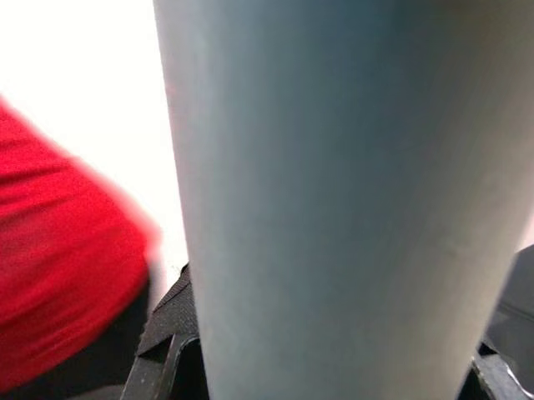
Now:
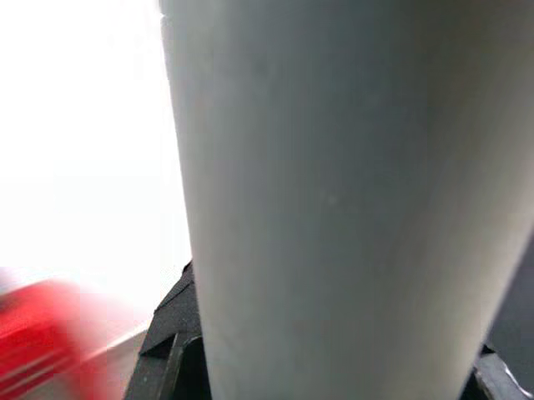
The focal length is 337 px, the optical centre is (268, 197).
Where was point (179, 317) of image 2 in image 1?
on the gripper
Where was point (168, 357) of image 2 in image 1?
on the gripper
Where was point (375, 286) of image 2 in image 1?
out of view
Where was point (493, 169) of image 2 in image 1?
out of view
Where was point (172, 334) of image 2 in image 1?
on the gripper
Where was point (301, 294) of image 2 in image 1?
out of view
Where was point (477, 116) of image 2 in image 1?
out of view
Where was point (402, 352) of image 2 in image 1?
out of view
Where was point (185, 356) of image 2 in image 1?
on the gripper
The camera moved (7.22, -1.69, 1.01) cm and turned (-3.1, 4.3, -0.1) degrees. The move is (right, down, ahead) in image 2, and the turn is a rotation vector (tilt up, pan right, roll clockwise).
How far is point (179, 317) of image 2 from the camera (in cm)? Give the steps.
In image 1: it moves with the camera, so can't triangulate
Depth ≈ 6.9 cm
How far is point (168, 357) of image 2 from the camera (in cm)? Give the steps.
In image 1: it moves with the camera, so can't triangulate
Depth ≈ 6.4 cm
